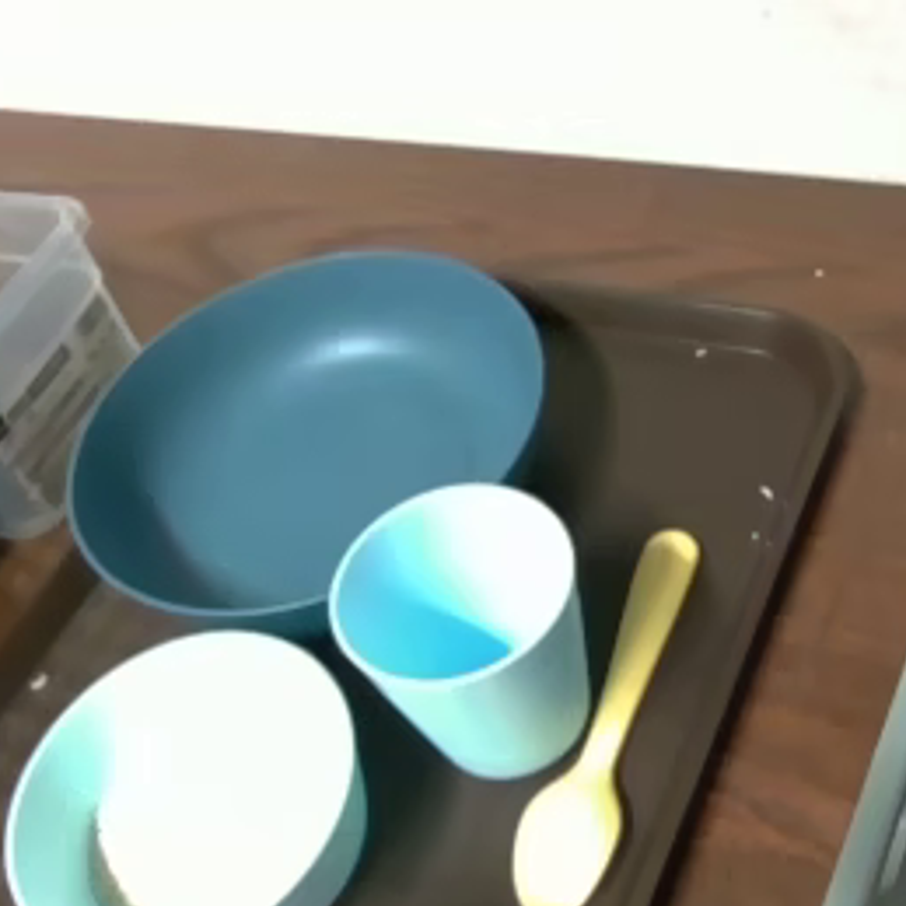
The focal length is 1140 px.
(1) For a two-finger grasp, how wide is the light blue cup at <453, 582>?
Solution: 9.6 centimeters.
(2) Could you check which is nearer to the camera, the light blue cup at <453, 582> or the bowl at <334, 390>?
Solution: The light blue cup.
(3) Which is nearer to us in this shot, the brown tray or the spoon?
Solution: The spoon.
